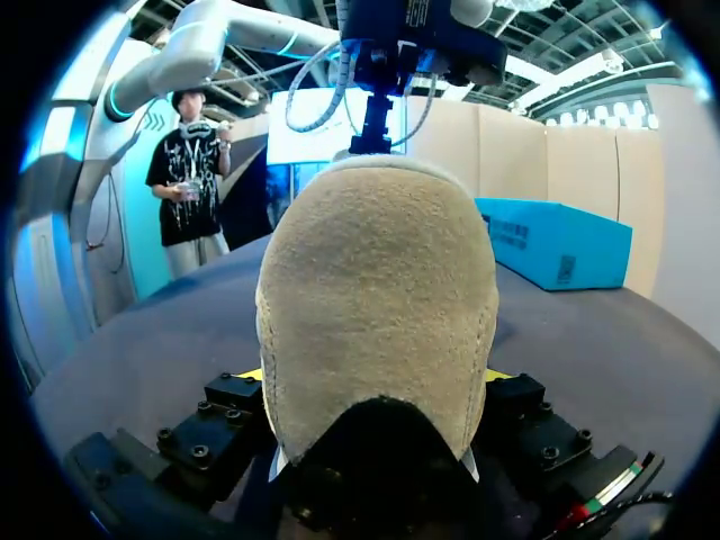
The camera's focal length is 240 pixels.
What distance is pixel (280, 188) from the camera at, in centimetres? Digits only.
188.4
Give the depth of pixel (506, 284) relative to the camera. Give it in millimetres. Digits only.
342
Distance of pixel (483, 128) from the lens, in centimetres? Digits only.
164.8
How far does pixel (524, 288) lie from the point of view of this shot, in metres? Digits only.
0.325
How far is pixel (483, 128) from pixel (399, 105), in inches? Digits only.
30.3
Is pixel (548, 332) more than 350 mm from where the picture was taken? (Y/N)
N
